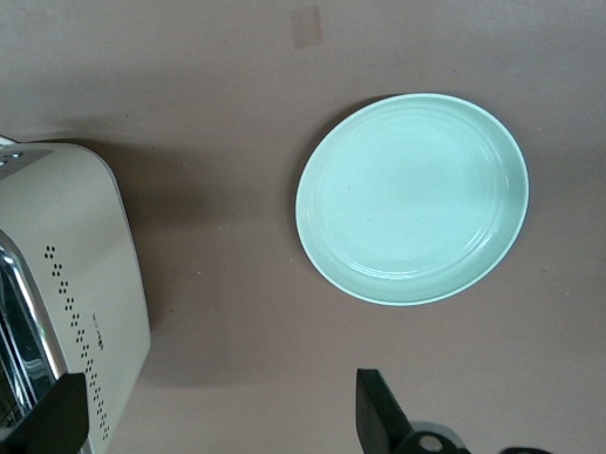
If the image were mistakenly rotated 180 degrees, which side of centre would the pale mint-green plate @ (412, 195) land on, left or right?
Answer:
left
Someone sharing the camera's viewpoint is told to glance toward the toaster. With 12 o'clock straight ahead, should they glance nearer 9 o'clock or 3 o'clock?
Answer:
9 o'clock
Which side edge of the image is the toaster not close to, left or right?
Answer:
right
